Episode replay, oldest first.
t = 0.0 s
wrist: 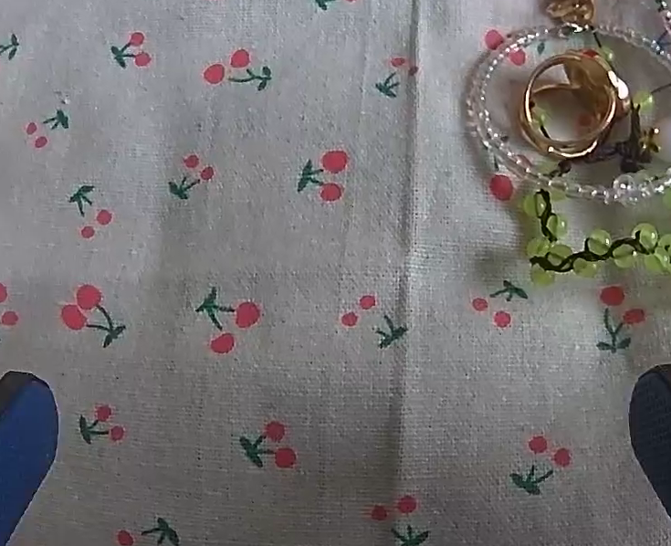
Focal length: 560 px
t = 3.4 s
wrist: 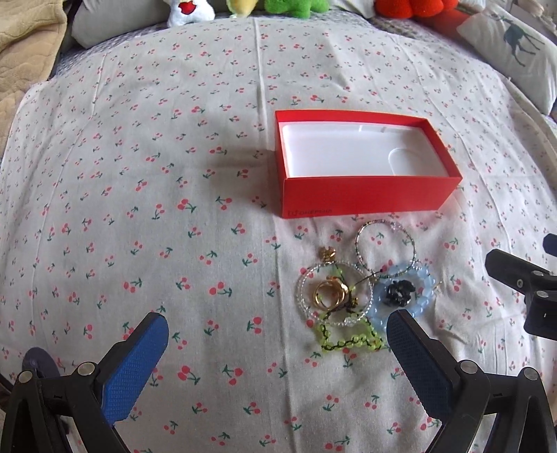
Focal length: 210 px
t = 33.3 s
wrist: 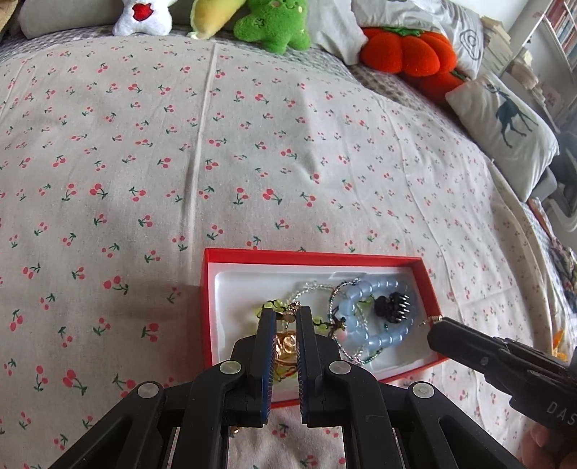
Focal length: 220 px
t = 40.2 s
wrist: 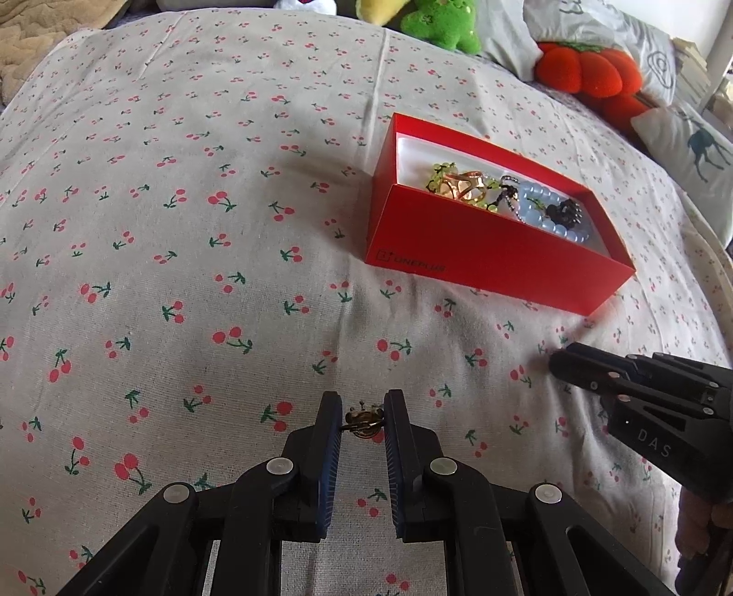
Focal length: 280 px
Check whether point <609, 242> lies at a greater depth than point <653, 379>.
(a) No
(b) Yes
b
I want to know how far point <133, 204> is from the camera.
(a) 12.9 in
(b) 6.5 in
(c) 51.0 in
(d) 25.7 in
b
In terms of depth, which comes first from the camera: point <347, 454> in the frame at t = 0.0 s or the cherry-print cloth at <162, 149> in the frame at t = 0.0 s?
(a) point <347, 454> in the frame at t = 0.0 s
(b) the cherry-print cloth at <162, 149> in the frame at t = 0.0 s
a
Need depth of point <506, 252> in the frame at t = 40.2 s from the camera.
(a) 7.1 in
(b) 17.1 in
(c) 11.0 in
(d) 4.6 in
a
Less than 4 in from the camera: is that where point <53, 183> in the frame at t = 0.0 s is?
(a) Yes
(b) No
b
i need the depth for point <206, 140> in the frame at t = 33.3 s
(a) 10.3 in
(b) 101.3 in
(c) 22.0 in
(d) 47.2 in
a
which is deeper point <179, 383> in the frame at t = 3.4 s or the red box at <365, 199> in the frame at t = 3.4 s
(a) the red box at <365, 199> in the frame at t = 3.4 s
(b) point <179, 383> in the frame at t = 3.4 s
a
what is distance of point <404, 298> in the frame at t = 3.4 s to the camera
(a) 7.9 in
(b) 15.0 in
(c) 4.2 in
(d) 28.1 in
a
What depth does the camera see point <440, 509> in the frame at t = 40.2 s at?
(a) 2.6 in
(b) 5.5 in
a
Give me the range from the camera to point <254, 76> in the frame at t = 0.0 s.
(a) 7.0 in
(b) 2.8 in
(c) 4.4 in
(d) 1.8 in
a
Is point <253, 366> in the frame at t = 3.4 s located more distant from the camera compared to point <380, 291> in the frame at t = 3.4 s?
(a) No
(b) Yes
a
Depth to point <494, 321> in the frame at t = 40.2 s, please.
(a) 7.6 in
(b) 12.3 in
a
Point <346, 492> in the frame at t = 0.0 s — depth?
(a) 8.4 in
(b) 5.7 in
b
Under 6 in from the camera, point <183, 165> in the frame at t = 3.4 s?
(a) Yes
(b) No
b
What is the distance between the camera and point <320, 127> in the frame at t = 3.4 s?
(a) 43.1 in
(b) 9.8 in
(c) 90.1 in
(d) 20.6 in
b
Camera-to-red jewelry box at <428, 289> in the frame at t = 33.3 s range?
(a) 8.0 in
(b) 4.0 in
a
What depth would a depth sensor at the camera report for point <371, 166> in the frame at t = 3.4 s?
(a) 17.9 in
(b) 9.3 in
b
